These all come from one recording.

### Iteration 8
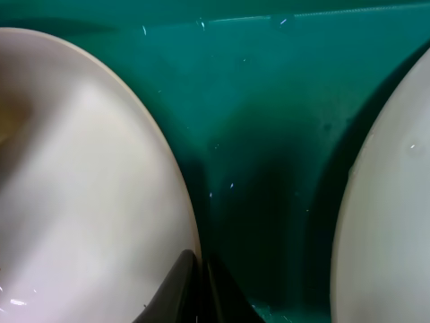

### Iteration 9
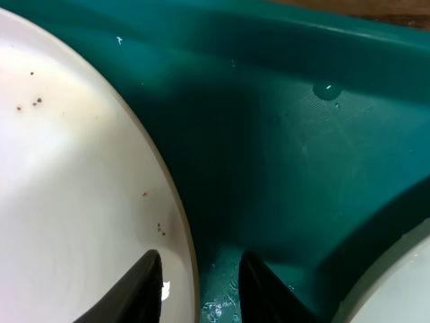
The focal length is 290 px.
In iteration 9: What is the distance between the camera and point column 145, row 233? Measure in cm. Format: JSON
{"answer_cm": 10.3}

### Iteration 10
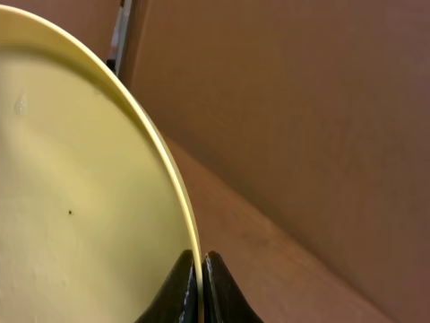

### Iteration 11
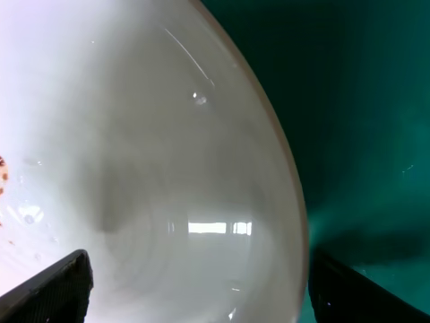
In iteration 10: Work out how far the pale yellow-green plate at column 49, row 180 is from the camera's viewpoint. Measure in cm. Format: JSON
{"answer_cm": 12.0}

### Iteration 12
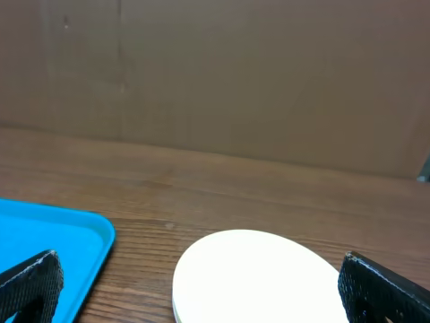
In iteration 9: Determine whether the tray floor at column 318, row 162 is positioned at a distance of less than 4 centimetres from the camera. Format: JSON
{"answer": false}
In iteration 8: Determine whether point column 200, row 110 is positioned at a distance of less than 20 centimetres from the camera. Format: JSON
{"answer": true}
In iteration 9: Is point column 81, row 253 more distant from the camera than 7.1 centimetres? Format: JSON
{"answer": true}
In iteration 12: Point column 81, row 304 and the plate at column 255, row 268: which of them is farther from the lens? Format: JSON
{"answer": "plate at column 255, row 268"}
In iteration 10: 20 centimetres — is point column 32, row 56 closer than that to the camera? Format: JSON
{"answer": true}
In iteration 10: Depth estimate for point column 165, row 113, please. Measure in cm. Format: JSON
{"answer_cm": 55.9}
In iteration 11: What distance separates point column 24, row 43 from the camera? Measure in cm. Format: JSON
{"answer_cm": 8.7}
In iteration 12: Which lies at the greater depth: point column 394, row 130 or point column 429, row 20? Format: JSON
{"answer": "point column 394, row 130"}
